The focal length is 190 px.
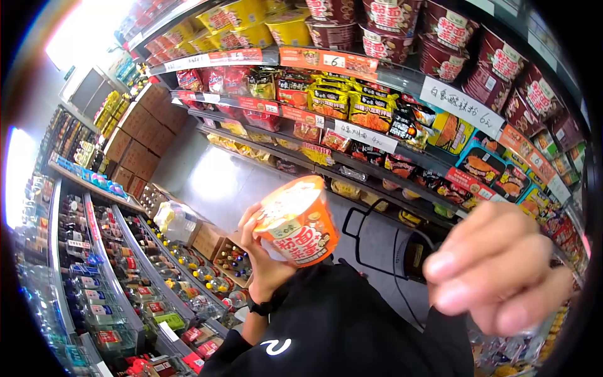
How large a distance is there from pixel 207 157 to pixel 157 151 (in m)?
0.89

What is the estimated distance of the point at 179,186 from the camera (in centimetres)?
205.8

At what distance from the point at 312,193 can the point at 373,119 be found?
0.49 metres

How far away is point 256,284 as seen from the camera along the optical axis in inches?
13.28

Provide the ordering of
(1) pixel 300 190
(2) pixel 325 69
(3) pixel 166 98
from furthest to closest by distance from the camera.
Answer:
(3) pixel 166 98, (2) pixel 325 69, (1) pixel 300 190

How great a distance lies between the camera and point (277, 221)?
269 millimetres

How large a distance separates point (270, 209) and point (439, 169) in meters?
0.77

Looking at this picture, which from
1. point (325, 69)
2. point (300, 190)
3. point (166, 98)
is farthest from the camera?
point (166, 98)

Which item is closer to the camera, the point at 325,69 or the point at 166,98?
the point at 325,69

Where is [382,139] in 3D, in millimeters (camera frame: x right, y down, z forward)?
(298, -192, 653)

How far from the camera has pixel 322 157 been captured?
39.96 inches

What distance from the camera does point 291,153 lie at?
4.314 feet

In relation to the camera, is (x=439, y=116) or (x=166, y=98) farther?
(x=166, y=98)

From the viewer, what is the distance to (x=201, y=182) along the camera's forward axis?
1.97 metres

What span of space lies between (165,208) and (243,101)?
973 millimetres

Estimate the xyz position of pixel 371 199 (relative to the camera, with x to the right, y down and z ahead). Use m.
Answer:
(0.458, 0.049, 1.233)

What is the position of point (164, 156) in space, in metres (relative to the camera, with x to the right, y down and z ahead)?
(-1.860, -0.486, 2.098)

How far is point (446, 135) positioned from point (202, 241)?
65.92 inches

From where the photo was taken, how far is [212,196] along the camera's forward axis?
6.016 feet

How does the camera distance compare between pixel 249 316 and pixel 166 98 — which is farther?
pixel 166 98

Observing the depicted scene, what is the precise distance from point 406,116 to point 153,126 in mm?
2775

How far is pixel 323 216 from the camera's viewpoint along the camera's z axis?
296 mm

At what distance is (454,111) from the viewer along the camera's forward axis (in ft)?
1.16
